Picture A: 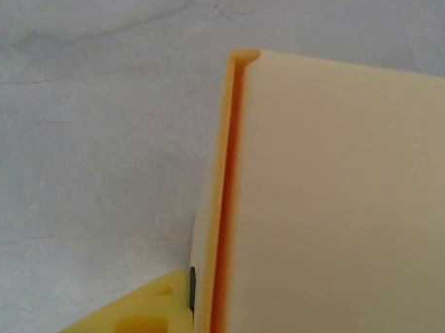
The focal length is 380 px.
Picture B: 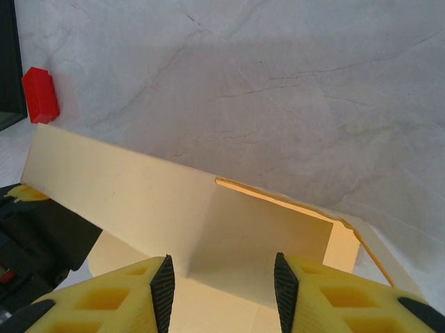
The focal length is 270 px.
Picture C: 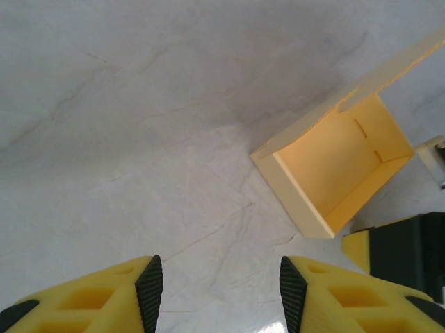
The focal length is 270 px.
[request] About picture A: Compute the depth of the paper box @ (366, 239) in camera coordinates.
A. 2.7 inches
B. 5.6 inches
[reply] A. 2.7 inches
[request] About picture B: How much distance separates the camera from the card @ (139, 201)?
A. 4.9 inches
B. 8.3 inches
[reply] A. 4.9 inches
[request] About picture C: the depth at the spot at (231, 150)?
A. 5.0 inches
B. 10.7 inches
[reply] B. 10.7 inches
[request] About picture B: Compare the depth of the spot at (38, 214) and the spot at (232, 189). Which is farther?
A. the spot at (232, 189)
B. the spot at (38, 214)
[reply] B. the spot at (38, 214)
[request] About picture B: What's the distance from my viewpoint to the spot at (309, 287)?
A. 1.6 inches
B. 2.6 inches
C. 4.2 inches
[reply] B. 2.6 inches
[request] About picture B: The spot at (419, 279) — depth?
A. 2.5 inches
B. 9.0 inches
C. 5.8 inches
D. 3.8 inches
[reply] C. 5.8 inches
